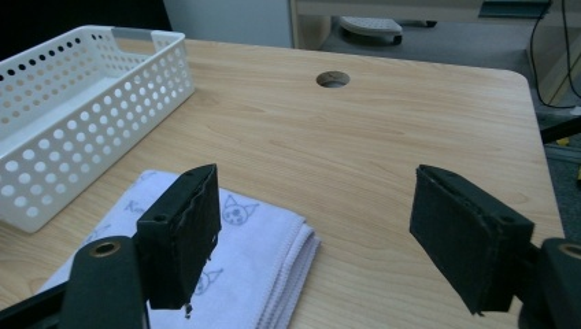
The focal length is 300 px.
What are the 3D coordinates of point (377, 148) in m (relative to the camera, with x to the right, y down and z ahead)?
(0.095, -0.017, 0.323)

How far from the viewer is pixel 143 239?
0.214 ft

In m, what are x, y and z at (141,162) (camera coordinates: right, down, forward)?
(-0.171, -0.002, 0.342)

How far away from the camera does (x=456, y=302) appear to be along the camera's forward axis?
0.206 m

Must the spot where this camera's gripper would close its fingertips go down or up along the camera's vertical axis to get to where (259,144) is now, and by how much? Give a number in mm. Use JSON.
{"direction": "up", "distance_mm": 29}

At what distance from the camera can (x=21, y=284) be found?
245 millimetres

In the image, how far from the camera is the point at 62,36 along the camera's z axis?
437mm

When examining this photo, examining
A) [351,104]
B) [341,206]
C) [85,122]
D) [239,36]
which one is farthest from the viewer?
[239,36]

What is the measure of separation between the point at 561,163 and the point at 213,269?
1.313m

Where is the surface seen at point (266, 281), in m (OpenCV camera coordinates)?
(-0.016, 0.080, 0.204)

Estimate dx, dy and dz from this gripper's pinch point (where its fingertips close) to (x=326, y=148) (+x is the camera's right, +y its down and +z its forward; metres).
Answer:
(0.032, -0.024, 0.218)

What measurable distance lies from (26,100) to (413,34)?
1.923 metres

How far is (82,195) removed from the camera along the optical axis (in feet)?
1.027

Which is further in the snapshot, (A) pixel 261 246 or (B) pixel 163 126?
(B) pixel 163 126

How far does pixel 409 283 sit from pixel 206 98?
1.147ft

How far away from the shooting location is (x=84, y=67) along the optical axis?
0.473 m

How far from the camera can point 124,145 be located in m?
0.348

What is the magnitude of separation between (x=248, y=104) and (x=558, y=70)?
1440 millimetres

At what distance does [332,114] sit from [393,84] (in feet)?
0.359

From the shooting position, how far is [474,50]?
5.311 feet

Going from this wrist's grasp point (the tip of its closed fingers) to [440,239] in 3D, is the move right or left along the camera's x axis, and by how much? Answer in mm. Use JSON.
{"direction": "right", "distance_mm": 32}

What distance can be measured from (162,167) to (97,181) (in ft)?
0.233

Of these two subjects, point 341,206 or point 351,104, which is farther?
point 351,104

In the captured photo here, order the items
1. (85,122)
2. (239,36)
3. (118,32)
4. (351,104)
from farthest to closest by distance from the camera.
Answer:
1. (239,36)
2. (118,32)
3. (351,104)
4. (85,122)

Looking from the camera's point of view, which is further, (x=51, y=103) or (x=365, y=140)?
(x=51, y=103)

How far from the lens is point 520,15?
110.1 cm

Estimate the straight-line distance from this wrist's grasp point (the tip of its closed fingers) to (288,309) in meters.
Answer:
0.132
